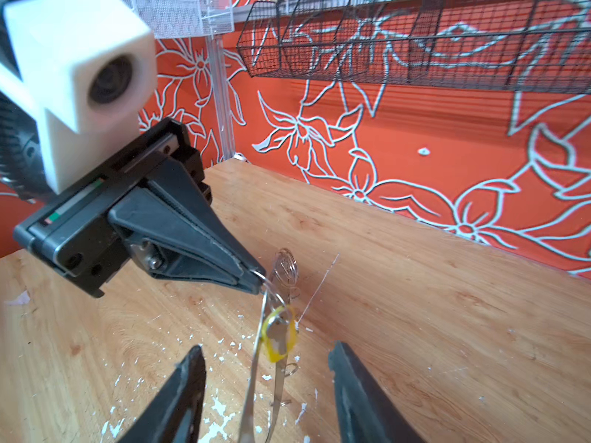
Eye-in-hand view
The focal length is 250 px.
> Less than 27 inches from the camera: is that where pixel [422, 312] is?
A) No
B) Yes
B)
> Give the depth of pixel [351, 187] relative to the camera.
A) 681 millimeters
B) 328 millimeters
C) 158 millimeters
A)
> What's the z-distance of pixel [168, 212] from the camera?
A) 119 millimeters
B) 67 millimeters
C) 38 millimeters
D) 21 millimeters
A)
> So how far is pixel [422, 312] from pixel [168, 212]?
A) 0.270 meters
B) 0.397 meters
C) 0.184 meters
B)
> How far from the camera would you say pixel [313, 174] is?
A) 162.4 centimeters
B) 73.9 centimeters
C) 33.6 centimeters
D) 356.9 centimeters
B)
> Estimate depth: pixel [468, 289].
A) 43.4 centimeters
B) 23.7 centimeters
A)
